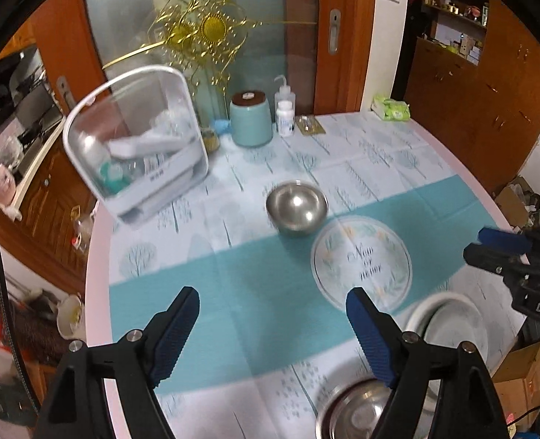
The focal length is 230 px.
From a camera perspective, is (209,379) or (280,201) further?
(280,201)

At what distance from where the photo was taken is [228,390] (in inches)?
10.31

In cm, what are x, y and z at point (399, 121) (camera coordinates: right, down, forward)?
(48.0, -37.2, 69.1)

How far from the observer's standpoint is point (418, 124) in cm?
69.2

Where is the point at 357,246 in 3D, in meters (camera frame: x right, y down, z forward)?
(0.164, 0.049, 0.401)

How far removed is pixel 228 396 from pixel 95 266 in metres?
0.392

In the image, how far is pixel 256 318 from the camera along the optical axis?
332 millimetres

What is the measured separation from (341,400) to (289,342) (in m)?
0.123

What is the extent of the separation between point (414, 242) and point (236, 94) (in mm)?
544

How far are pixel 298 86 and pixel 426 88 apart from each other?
5.930 ft

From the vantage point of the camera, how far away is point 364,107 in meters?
0.727

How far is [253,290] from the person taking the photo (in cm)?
36.1

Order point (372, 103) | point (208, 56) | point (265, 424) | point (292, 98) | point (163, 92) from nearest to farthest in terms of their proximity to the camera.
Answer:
point (265, 424), point (163, 92), point (208, 56), point (292, 98), point (372, 103)

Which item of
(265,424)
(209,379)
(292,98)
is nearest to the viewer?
(265,424)

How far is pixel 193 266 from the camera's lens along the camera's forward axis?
39.0 cm

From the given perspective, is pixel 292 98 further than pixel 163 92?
Yes

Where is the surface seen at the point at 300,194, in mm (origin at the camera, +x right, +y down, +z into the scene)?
(57, -47, 423)

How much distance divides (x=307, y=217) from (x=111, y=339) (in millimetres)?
442

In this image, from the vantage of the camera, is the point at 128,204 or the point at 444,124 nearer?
the point at 128,204

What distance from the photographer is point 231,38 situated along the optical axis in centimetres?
44.3

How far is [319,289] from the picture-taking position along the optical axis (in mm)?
357

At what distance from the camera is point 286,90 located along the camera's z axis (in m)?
0.563

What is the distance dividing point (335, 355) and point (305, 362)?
4.8 centimetres
